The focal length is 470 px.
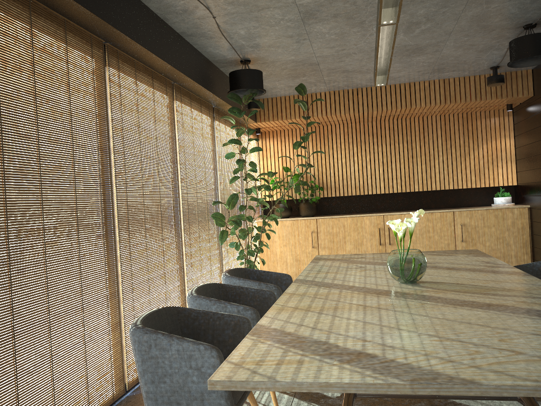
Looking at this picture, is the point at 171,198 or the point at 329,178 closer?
the point at 171,198

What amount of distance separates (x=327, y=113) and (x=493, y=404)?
574cm

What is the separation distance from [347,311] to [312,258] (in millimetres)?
6173

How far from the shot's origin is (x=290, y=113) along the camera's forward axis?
8.51 m

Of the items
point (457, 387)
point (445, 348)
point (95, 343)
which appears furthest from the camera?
point (95, 343)

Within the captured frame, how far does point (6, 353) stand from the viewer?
9.08ft

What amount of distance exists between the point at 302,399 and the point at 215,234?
11.6 feet

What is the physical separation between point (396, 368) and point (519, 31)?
214 inches

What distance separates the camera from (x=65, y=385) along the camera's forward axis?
3.27 m

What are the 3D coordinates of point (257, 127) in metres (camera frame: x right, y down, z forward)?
(-0.26, -1.46, 9.07)

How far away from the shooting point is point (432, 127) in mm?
9006

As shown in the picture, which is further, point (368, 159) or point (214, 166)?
point (368, 159)

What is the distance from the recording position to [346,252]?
8.77 meters

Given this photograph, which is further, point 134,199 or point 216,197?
point 216,197

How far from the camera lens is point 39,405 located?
9.87ft

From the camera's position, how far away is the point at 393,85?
26.4 ft

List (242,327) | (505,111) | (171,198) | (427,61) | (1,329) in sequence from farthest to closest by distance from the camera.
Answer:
(505,111), (427,61), (171,198), (242,327), (1,329)

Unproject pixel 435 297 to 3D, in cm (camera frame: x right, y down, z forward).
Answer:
(105, 60, 298)

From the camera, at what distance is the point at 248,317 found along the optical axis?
3435mm

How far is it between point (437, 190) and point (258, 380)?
8.19 metres

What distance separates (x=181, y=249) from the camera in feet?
17.9

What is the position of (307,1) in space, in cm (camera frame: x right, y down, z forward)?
(35, -193, 449)

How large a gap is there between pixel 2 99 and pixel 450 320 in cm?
288
